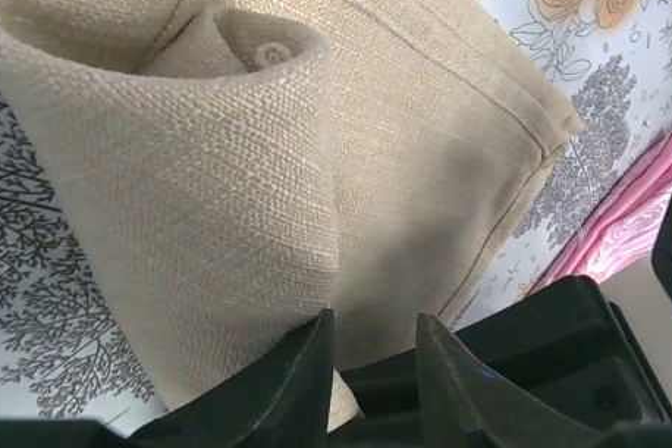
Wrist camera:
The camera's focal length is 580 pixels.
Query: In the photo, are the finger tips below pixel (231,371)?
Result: No.
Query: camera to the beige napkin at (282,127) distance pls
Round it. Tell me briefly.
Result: Close to 10cm.
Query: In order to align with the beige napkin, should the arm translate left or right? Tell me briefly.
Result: That's left.
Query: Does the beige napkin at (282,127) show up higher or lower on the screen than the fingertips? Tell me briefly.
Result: The beige napkin at (282,127) is higher in the shot.
